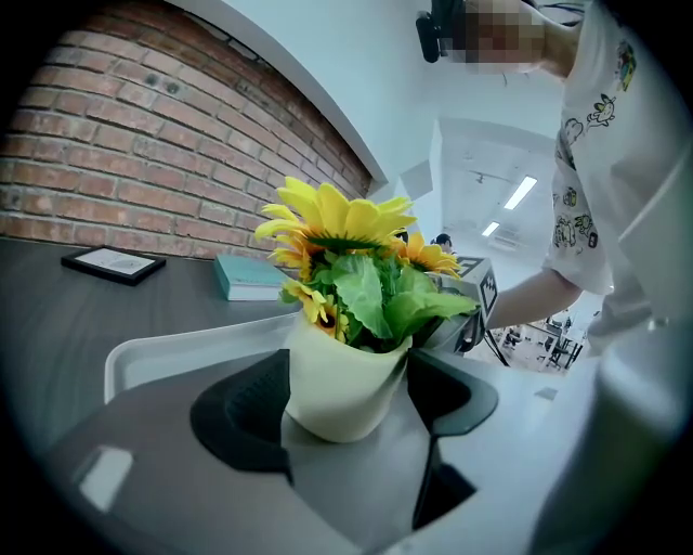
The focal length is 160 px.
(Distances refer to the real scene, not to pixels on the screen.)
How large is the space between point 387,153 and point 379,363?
3.560 feet

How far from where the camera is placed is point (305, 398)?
0.077m

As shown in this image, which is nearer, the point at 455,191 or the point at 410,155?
the point at 410,155

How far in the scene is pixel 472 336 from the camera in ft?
0.520

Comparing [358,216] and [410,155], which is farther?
[410,155]

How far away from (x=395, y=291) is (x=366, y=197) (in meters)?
1.087

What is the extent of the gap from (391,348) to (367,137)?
891mm

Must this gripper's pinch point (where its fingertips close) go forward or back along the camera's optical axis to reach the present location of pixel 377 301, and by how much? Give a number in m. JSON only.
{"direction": "back", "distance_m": 0.026}

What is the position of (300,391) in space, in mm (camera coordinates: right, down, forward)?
(-27, 65, 78)

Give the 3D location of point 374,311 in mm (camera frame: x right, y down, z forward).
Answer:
(13, 19, 81)

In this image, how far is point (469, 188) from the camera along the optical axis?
279.4 cm

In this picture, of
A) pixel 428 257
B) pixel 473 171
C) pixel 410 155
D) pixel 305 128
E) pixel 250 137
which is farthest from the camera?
pixel 473 171

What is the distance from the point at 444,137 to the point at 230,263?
10.027 feet

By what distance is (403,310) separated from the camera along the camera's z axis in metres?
0.080

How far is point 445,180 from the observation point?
291.6 cm

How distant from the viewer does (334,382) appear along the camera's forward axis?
0.073 m

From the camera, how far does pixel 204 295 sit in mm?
244

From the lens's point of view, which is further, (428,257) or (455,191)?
(455,191)

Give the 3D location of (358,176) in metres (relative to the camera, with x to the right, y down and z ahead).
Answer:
(0.059, -0.596, 0.897)

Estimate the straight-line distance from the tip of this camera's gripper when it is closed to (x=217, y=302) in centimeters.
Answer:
27.6

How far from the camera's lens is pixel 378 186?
99.2 cm

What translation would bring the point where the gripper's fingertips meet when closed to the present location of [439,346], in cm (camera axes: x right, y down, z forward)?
(6.7, 0.6, 1.0)

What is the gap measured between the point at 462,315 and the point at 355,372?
0.470 ft

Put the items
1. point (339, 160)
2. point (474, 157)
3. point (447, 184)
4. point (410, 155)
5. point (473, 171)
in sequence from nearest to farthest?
point (339, 160)
point (410, 155)
point (474, 157)
point (473, 171)
point (447, 184)

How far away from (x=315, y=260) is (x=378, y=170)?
984 mm

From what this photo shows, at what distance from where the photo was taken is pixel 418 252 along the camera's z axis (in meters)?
0.102

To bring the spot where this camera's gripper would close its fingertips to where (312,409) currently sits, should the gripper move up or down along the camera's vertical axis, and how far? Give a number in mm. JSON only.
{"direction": "down", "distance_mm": 23}
